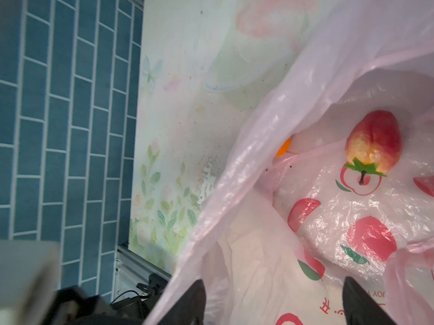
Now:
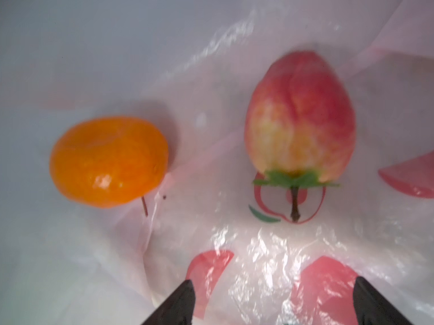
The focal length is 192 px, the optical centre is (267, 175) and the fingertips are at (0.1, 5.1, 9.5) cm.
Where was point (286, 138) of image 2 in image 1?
[366, 149]
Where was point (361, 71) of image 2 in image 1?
[414, 126]
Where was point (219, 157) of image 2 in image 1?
[325, 152]
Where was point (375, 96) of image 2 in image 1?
[418, 139]
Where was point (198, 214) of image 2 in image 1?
[306, 178]
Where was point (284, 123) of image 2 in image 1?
[366, 142]
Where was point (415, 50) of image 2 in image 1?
out of view
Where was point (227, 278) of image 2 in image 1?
[314, 214]
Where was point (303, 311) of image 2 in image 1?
[353, 241]
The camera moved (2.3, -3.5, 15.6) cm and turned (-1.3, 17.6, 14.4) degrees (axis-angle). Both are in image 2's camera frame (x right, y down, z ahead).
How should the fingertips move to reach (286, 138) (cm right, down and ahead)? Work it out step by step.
Same point in image 1: (366, 149)
Lens distortion: small
Without the rotation = (366, 149) rotated by (1.3, -17.6, -14.4) degrees = (292, 132)
Parallax in x = 292 − 286 = 6 px, too small to triangulate
Depth by eye ≈ 8.7 cm
Right of the camera ≈ 0.9 cm
Down from the camera ≈ -1.5 cm
Offset = (right, down, depth) − fingertips = (0.9, -1.5, 8.7) − (0.1, 5.1, 9.5) = (0.8, -6.6, -0.8) cm
Would closing now pinch that exact spot? no
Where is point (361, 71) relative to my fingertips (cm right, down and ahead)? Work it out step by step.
Same point in image 1: (414, 126)
Lens distortion: small
Without the rotation = (414, 126) rotated by (1.3, -17.6, -14.4) degrees = (323, 106)
Parallax in x = 323 − 361 = -38 px
Pixels from centre = 323 − 267 = 56 px
Depth = (focal length × move right − pixels from centre × move ahead) ÷ parallax = (192 × 2.3 − 56 × 15.6) ÷ (-38) = (441.6 − 873.6) ÷ (-38) = -432 ÷ (-38) = 11.4 cm
Right of the camera ≈ 5.6 cm
Down from the camera ≈ -5.8 cm
Offset = (right, down, depth) − fingertips = (5.6, -5.8, 11.4) − (0.1, 5.1, 9.5) = (5.5, -10.9, 1.9) cm
Would closing now pinch that exact spot? no
